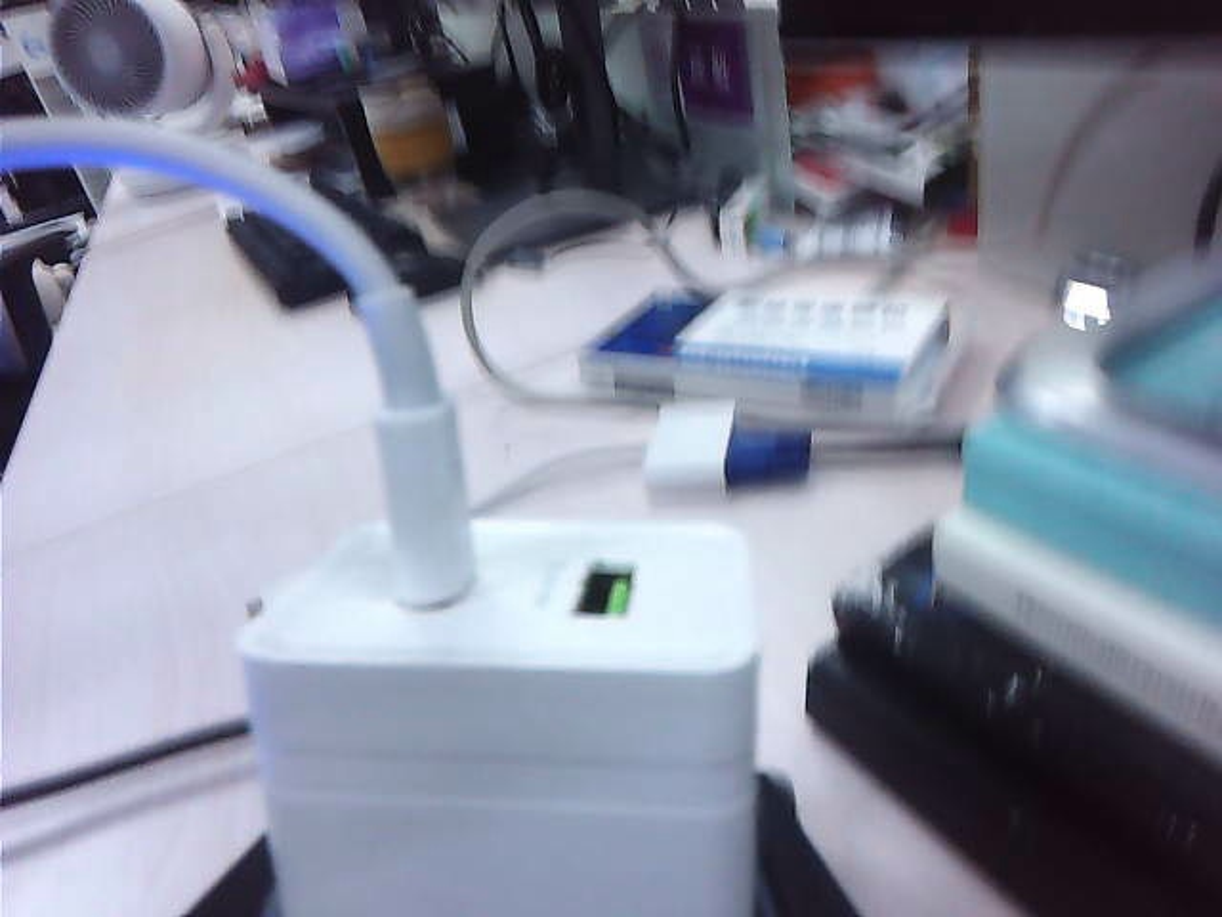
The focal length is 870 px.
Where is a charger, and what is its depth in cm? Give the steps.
Pixel: (506, 717)
Edge pixels: (252, 718), (755, 718)
Size in the image = 755 - 252 = 503 px
Real size ≈ 4.0 cm
Distance from the camera = focal length · real size / size in the image = 870 · 4.0 / 503 = 6.9 cm
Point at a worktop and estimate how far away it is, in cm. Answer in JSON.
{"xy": [172, 497], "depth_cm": 50.7}
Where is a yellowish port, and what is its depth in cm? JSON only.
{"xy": [608, 589], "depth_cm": 7.7}
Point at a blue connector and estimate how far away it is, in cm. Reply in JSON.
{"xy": [770, 455], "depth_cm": 39.6}
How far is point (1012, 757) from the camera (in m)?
0.216
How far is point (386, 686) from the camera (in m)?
0.068
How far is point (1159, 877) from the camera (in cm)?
18.6
